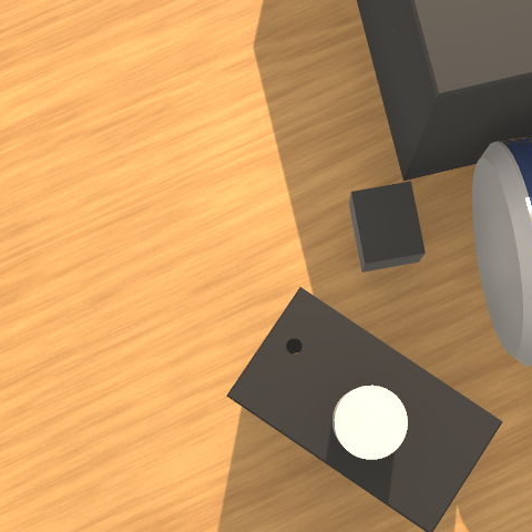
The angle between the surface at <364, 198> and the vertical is 90°.
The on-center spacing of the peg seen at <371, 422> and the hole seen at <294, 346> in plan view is 2.6 cm.
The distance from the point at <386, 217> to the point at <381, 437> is 9.4 cm.
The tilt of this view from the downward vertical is 9°.
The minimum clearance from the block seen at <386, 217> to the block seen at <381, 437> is 2.1 cm.
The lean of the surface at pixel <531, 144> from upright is 33°.
